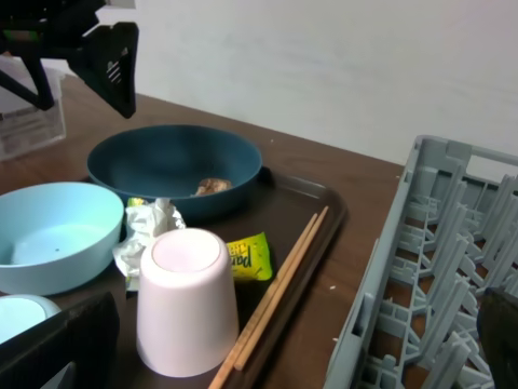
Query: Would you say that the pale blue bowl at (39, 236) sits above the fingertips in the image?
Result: yes
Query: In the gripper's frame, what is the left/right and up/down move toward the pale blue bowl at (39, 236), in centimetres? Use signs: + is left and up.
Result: 25.0, -10.2
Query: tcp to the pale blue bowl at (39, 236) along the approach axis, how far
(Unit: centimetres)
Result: 20.9
